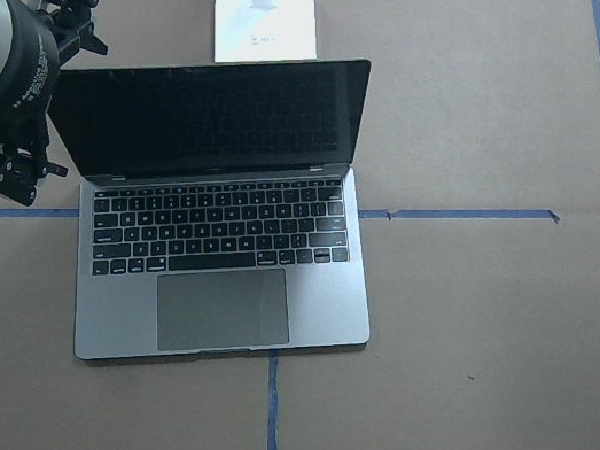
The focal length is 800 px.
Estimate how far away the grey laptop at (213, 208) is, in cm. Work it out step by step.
Physical size: about 30.3 cm
Edges: (76, 212), (350, 204)
Size in the image = sqrt((350 - 76)^2 + (212 - 204)^2) = 274 px
Distance = focal length * physical size / size in the image = 800 * 30.3 / 274 = 88.5 cm
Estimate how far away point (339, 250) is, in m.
0.876
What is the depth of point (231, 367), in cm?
83.1
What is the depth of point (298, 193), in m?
0.898
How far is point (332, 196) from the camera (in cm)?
89.5
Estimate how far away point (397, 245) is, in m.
0.886
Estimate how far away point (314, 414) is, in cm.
81.9
